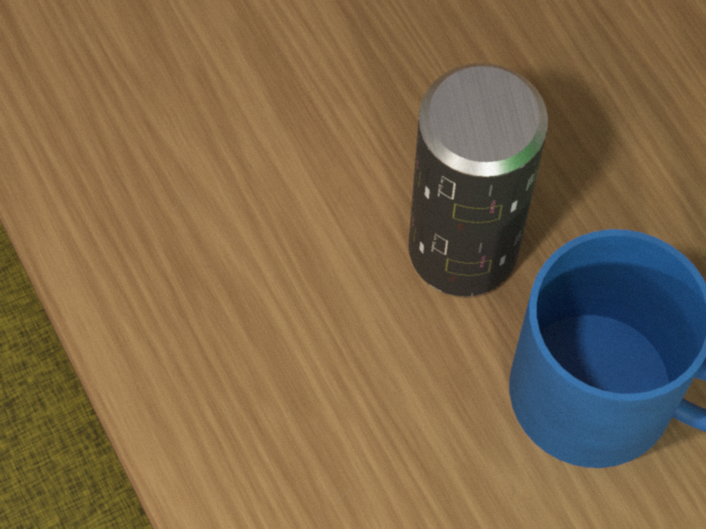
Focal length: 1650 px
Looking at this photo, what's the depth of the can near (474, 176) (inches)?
About 26.4 in.
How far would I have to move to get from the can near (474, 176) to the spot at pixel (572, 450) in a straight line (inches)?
Somewhere around 5.7 in.
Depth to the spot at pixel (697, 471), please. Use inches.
Roughly 29.7 in.
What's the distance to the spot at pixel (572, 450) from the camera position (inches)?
That's 29.0 in.
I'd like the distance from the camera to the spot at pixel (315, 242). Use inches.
Estimated at 31.5 in.
